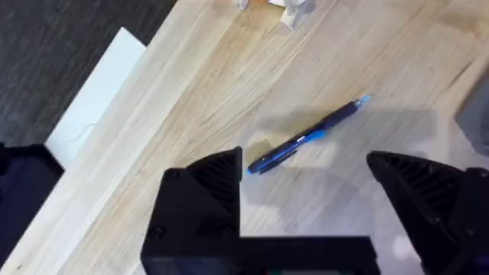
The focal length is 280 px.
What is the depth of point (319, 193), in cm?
28.5
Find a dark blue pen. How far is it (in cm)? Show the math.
Location: (272, 159)
Endpoints: (250, 173), (370, 98)
Size in the image = sqrt((370 - 250)**2 + (173 - 98)**2) = 142 px
Actual size ~ 14.4 cm
Depth = focal length * actual size / size in the image = 280 * 14.4 / 142 = 28.4 cm
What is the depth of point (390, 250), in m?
0.260
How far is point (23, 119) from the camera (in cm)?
172.8
